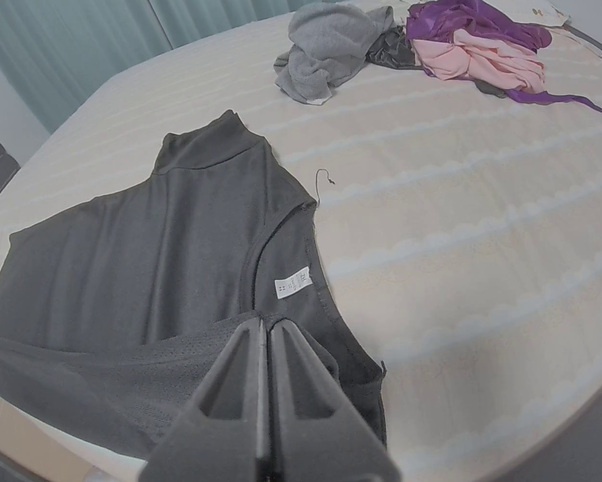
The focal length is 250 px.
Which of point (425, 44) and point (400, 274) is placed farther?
point (425, 44)

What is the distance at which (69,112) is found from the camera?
4.444 ft

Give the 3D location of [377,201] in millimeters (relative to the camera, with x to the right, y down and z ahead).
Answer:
(77, -38, 245)

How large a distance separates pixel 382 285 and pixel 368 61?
1.435ft

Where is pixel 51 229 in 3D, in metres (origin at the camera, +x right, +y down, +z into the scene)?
(-0.427, 0.001, 0.306)

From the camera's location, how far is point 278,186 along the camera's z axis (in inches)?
10.30

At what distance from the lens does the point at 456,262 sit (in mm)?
200

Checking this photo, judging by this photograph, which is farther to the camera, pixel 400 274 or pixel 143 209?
pixel 143 209

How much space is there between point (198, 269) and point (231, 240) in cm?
4.4

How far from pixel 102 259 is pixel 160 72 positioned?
0.82 metres

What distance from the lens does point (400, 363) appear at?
0.564ft

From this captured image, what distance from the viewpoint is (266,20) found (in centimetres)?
84.2

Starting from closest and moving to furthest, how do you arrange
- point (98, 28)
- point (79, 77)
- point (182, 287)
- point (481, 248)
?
point (481, 248)
point (182, 287)
point (98, 28)
point (79, 77)

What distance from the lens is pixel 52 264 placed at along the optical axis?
26.9 cm

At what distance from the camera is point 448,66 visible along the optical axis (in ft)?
1.05

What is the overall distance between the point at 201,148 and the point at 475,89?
437mm

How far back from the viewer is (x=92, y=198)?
0.32 m

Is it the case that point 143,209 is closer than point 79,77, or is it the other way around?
point 143,209

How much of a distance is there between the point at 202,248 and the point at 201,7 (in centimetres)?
156.7

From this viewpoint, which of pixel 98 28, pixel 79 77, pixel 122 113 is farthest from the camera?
pixel 79 77

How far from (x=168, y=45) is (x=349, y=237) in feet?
5.64

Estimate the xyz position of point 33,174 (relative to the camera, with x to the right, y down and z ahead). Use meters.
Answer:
(-0.827, -0.168, 0.485)

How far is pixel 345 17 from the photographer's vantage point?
0.33 metres
